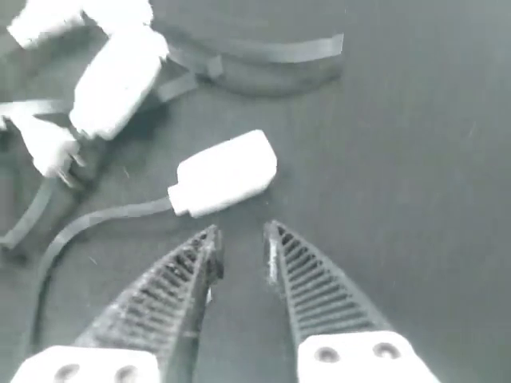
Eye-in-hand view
**Judging by the image, how wide do you think the oblong white connector near (226, 173) is? No need to be exact. Don't use digits.**
three centimetres

**Please tell me the depth of the oblong white connector near (226, 173) as seen from the camera. No need to be exact. Don't use digits.**
eighteen centimetres

**How long is the oblong white connector near (226, 173), as best you can tell? No need to be exact. Don't use digits.**
six centimetres

